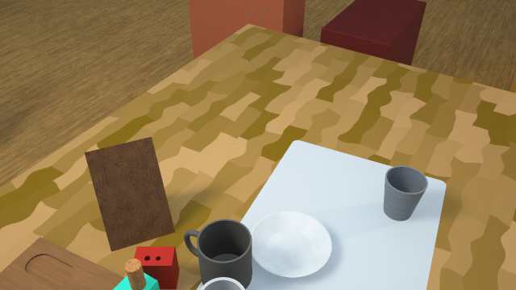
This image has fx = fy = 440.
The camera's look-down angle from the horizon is 39 degrees.
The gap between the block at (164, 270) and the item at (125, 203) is 6.0 centimeters.
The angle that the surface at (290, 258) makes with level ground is 0 degrees.
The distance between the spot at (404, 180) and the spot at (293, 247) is 25.2 centimeters.
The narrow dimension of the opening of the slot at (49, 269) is 4.4 centimeters.
